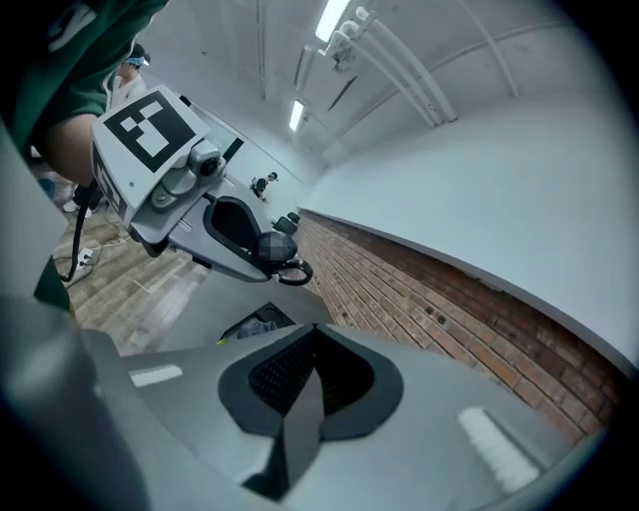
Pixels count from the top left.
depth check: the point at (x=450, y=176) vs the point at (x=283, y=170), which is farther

point at (x=283, y=170)

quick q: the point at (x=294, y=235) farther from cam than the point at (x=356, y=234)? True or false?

True.

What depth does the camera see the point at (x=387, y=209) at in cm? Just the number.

101.3

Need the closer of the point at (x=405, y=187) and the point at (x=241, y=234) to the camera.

point at (x=241, y=234)

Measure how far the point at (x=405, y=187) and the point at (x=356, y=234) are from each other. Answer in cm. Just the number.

59.7

